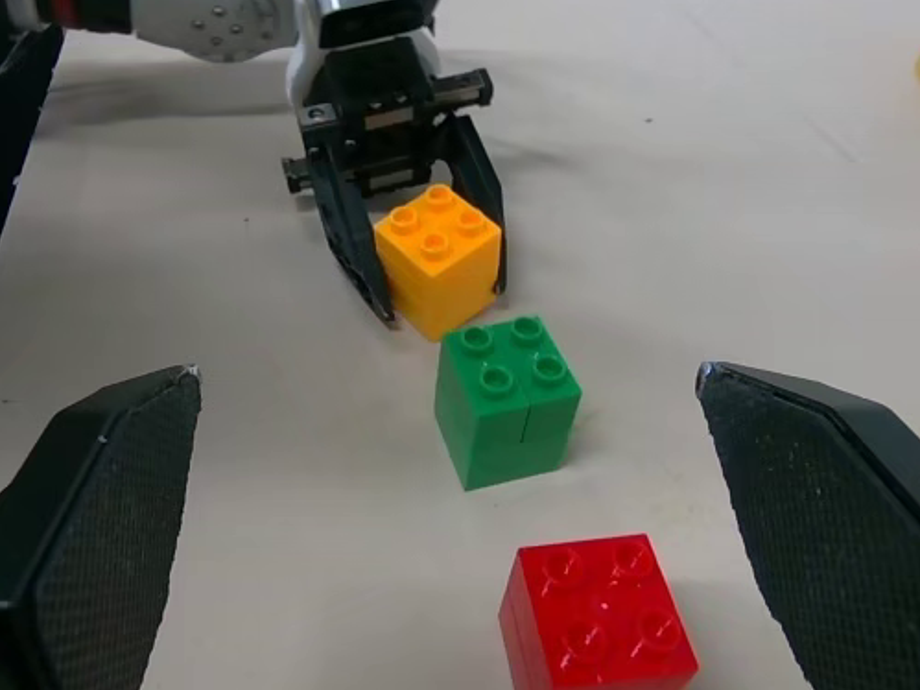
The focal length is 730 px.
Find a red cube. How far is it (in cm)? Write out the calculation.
Position in the image: (600, 631)
Opposite edges: (508, 651), (680, 617)
Size in the image = √((680 - 508)² + (651 - 617)²) = 175 px
Physical size ≈ 4.1 cm
Depth = focal length · physical size / size in the image = 730 · 4.1 / 175 = 17.1 cm
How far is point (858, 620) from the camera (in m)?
0.070
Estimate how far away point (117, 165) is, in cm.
32.7
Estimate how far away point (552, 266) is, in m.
0.281
